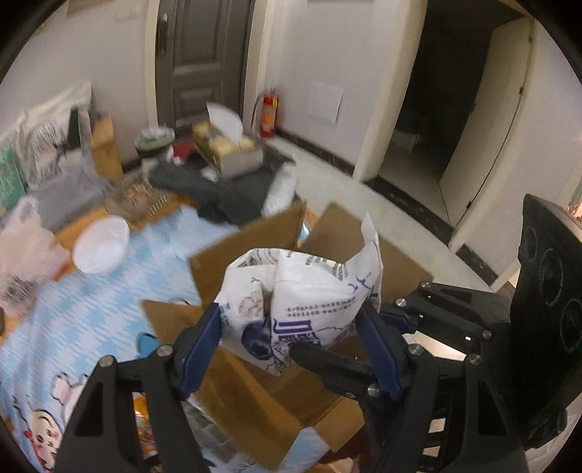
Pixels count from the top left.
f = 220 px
Can you see a blue cartoon cloth? Write 1 for yes and 0 for no.
1
Locate the fire extinguisher and estimate the distance from the camera (cm).
(269,114), 173.8 centimetres
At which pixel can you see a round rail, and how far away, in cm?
This image doesn't seem to have a round rail in it.
Where in the image do you see an open cardboard box, and how far from the camera (in cm)?
(241,241), 18.5 centimetres
